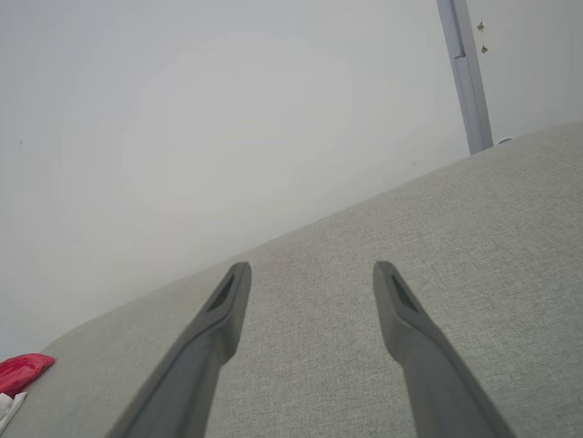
the spot at [349, 239] vs the spot at [366, 33] nearer: spot at [349, 239]
camera distance the spot at [0, 202] minus the spot at [395, 399] (centimetres): 44
the spot at [323, 401] depth (from camera) (centimetres): 21
the spot at [153, 167] camera distance (centimetres): 59
depth to the spot at [17, 368] (centimetres): 49
distance the spot at [395, 399] to the spot at [0, 202] (centimetres): 82
